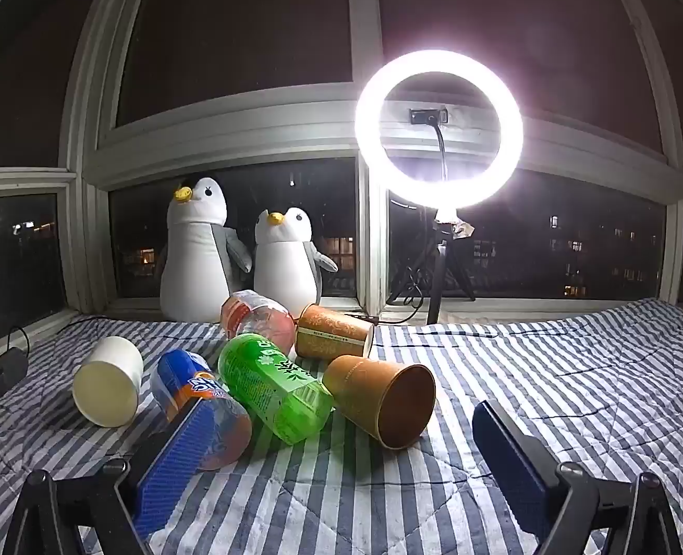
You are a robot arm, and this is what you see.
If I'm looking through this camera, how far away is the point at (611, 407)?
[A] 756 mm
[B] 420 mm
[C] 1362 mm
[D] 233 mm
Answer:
D
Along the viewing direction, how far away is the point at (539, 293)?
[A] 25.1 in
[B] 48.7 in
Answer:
A
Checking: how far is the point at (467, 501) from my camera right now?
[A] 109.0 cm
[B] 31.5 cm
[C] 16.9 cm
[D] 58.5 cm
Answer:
C
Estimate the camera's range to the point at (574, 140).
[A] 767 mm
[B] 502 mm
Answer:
B
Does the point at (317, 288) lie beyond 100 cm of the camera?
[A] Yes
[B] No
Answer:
B
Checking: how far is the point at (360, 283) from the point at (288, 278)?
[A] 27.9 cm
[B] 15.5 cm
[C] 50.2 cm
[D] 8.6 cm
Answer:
B
